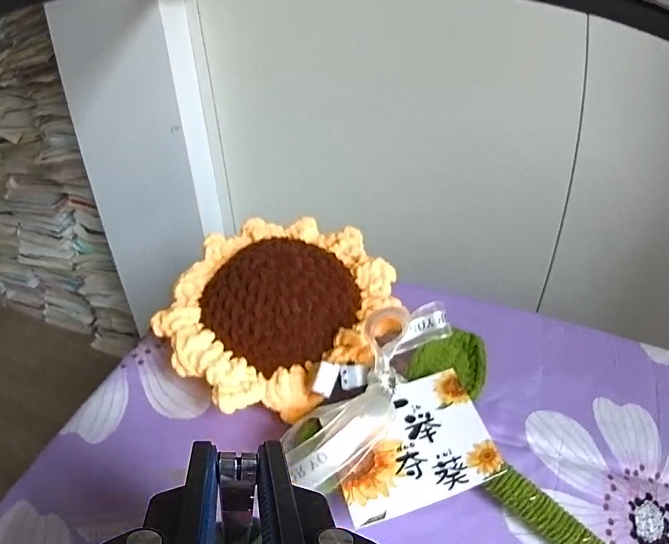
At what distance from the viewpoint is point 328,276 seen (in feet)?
1.164

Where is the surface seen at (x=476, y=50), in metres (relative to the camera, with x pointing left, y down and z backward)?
(-0.187, -0.275, -0.492)

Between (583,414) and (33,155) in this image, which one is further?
(33,155)

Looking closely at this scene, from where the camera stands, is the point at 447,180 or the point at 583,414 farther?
the point at 447,180

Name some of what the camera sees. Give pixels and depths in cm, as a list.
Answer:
- card [421, 459]: 26.9 cm
- green stem [552, 518]: 23.7 cm

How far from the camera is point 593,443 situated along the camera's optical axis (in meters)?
0.307

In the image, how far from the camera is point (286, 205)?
0.704 m

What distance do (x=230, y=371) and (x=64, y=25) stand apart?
615 millimetres

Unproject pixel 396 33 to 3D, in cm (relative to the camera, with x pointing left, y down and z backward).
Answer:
(-9.2, -30.0, -51.0)

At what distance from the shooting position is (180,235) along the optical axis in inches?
28.26

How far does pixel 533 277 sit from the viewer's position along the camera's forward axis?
25.00 inches

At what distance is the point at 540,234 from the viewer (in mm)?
597

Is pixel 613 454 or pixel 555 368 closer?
pixel 613 454

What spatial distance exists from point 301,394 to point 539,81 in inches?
18.50

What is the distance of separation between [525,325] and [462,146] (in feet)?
0.859

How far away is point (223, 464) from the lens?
110 mm

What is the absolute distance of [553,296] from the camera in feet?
2.097

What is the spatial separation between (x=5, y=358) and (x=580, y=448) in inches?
54.75
